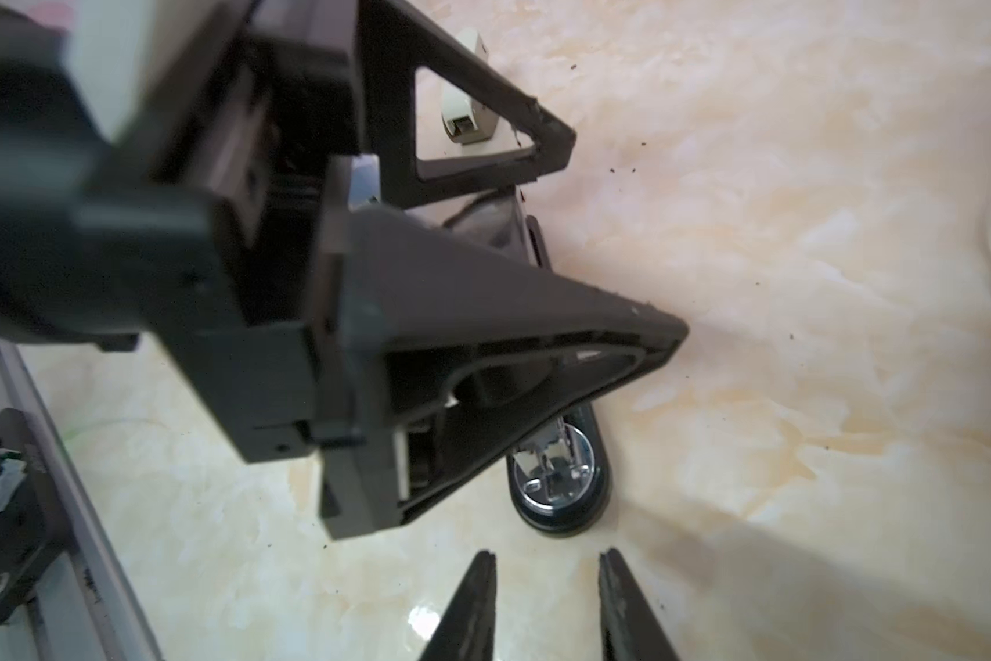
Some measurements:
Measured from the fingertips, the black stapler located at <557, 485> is 4.3 centimeters away.
